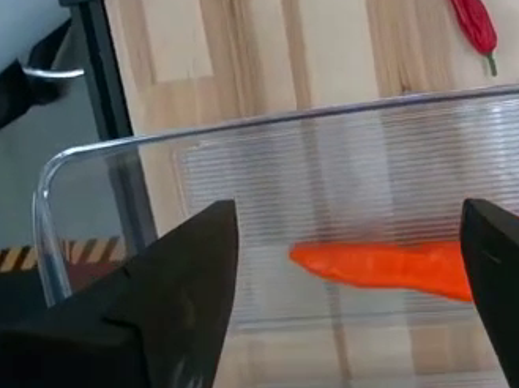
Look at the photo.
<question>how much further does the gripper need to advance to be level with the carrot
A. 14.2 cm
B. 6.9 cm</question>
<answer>A</answer>
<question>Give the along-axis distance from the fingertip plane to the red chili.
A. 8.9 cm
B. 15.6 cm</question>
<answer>B</answer>
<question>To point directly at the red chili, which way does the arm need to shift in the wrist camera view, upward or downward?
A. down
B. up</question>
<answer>B</answer>
